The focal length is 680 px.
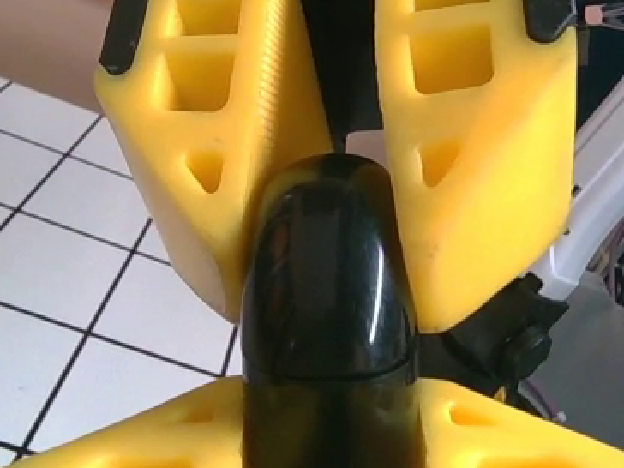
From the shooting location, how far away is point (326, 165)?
0.271 ft

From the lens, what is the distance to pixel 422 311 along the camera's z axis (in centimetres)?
8.1

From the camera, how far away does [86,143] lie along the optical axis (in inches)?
26.31

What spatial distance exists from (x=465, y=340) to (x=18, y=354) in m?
0.30

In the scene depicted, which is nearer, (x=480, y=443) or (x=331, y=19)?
(x=480, y=443)

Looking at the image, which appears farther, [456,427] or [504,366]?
[504,366]

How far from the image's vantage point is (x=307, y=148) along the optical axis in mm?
110

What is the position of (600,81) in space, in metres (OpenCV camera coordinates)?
(0.311, -0.164, 0.712)

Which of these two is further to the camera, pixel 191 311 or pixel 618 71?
pixel 618 71

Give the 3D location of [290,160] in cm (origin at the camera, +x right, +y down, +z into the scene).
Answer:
(-0.3, -1.1, 10.1)

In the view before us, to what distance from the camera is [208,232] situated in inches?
3.30

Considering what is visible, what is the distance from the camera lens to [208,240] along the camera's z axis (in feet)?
0.28

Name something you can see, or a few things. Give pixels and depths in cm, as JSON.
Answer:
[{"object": "glossy black charging case", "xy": [326, 354], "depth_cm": 7.2}]

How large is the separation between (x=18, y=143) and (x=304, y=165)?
0.61 m

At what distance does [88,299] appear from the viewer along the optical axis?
51.3cm

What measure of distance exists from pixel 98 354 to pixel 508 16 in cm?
44.3

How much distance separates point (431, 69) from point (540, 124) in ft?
0.06

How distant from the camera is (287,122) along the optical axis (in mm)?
100
